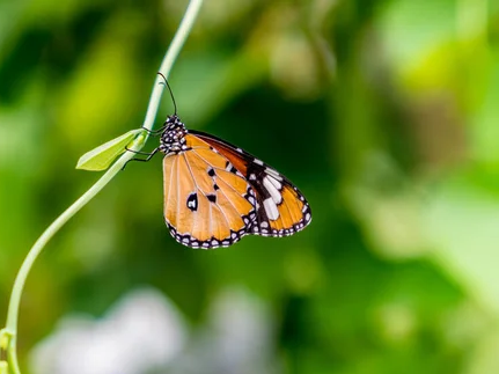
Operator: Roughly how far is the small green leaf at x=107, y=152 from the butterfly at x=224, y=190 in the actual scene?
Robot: approximately 3.3 inches
